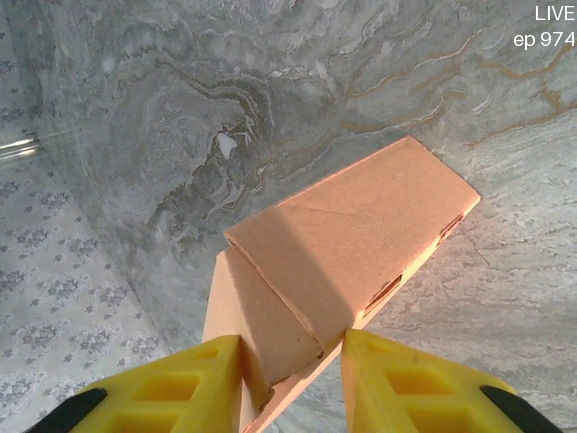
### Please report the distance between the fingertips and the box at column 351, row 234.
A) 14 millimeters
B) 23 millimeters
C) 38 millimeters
C

